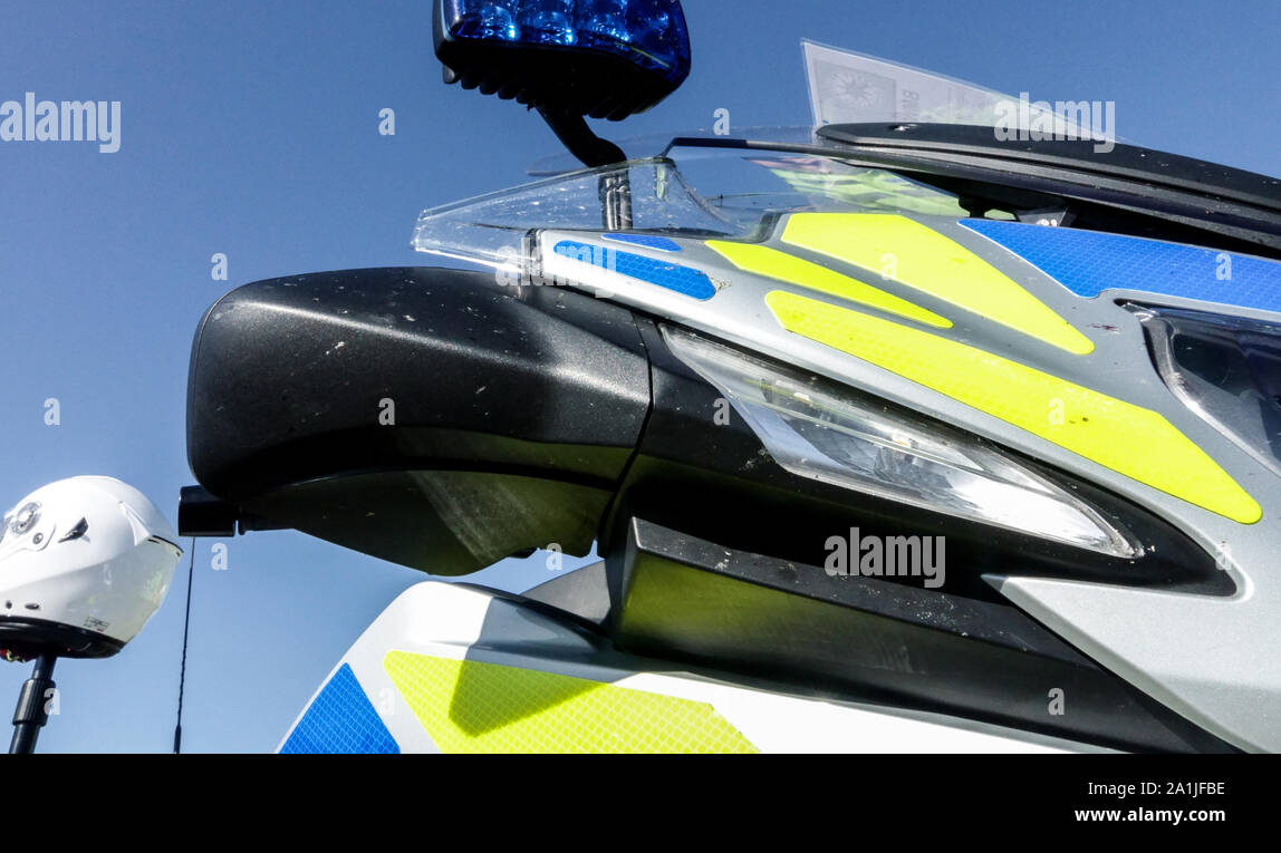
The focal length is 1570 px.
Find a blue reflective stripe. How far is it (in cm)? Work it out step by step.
Pixel: (642, 268)
Edge pixels: (556, 244), (715, 289)
Apparent span = √((715 - 556)² + (289 - 244)²) = 165 px
Real span ≈ 9.6 cm
Distance = focal length · real span / apparent span = 1570 · 9.6 / 165 = 91.3 cm
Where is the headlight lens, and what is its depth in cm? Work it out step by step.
Pixel: (889, 448)
Edge pixels: (667, 345), (1137, 553)
Apparent span = √((1137 - 667)² + (553 - 345)²) = 514 px
Real span ≈ 28.1 cm
Distance = focal length · real span / apparent span = 1570 · 28.1 / 514 = 85.8 cm
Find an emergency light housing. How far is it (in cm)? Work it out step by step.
Pixel: (559, 27)
Edge pixels: (437, 0), (690, 56)
Apparent span = √((690 - 437)² + (56 - 0)²) = 259 px
Real span ≈ 16.3 cm
Distance = focal length · real span / apparent span = 1570 · 16.3 / 259 = 98.8 cm
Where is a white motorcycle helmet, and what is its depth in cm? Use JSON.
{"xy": [67, 572], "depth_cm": 163.2}
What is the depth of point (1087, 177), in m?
1.043
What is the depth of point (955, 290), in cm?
91.6
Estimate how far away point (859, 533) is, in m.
0.860
